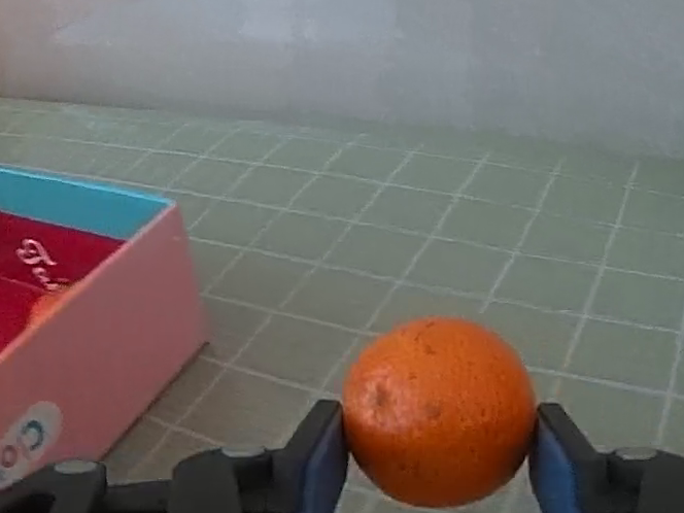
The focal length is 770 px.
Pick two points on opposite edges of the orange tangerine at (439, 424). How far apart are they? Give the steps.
Actual span ≈ 3.2 cm
Edge pixels: (439, 317), (439, 508)
Span in the image = 508 - 317 = 191 px
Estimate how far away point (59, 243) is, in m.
0.284
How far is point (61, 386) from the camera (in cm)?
20.1
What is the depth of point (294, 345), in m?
0.274
